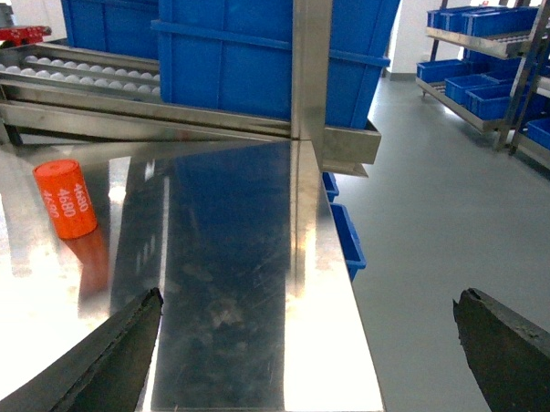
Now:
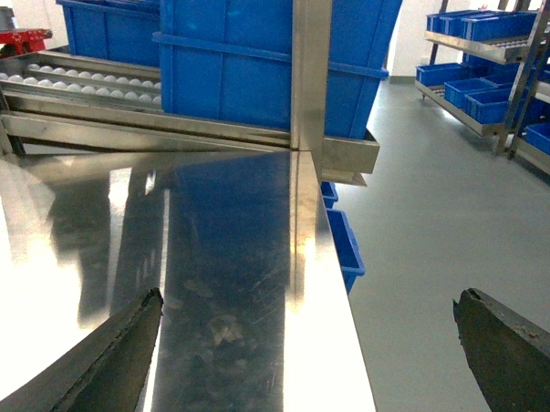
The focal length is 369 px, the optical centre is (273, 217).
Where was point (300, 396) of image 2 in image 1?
[302, 378]
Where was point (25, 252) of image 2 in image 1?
[22, 237]
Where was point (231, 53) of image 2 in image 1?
[230, 41]
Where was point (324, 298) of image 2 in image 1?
[326, 282]
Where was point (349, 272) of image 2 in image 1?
[351, 265]
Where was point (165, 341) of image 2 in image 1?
[164, 324]
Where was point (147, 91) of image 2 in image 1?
[146, 83]
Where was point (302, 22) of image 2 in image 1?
[303, 8]
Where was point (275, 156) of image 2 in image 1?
[276, 145]
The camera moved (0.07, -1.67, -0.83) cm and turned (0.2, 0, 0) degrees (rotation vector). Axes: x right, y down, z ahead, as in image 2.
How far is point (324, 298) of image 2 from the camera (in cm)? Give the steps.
Match in image 1: (326, 282)
Lens distortion: small
With the camera's turn undone = (326, 282) rotated by (-0.2, 0, 0) degrees = (326, 283)
Shift in y = 283 − 298 = -15 px
Pixels from centre = 283 − 217 = 66 px
Depth = (focal length × move down − pixels from centre × move ahead) / shift = (369 × (-1.67) − 66 × (-0.83)) / (-15) = (-616.23 − (-54.78)) / (-15) = -561.45 / (-15) = 37.4 cm
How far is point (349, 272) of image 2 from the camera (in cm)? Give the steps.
Match in image 1: (351, 265)
Lens distortion: small
With the camera's turn undone = (351, 265) rotated by (-0.2, 0, 0) degrees = (351, 266)
Shift in y = 266 − 272 = -6 px, too small to triangulate
Depth by eye ≈ 106.3 cm
